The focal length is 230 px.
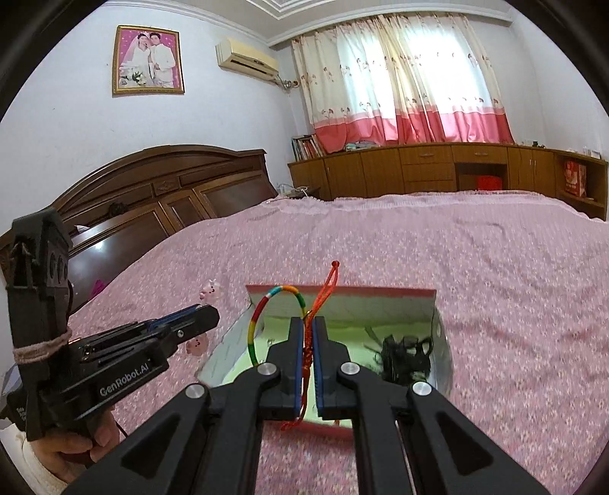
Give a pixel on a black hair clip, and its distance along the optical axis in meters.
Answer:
(405, 352), 0.224 meters

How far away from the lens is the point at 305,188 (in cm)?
215.0

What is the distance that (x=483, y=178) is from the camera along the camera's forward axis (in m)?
1.590

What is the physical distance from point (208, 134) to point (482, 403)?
6.039 feet

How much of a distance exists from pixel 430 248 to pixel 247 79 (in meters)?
2.231

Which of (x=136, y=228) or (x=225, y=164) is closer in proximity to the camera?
(x=136, y=228)

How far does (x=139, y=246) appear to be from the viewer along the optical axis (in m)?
0.877

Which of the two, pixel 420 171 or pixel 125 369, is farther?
pixel 420 171

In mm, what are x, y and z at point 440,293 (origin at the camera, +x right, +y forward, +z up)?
(225, 340, -47)

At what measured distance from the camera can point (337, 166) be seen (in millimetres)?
2125

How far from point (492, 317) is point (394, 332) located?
0.515ft

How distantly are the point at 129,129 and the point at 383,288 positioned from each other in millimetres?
1451

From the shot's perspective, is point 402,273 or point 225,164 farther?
point 225,164

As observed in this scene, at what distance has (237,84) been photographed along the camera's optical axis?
1.534 metres

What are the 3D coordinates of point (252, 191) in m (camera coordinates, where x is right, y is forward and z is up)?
(-0.391, 1.649, 0.544)

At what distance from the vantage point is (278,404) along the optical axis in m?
0.066

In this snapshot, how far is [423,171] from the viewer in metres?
1.800

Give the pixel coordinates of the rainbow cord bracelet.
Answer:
[257,313]

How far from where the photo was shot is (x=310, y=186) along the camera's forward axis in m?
2.321
